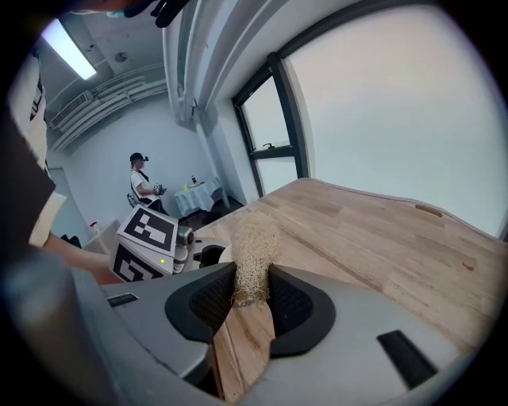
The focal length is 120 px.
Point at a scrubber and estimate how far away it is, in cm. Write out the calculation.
Pixel: (254, 238)
Endpoints: (232, 259), (277, 259)
Span in pixels = 277 - 232 = 45 px
Actual span ≈ 4.0 cm
Depth = focal length × actual span / span in pixels = 120 × 4.0 / 45 = 10.7 cm
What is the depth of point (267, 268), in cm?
9.6
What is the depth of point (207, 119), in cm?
176.6
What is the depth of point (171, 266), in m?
0.096
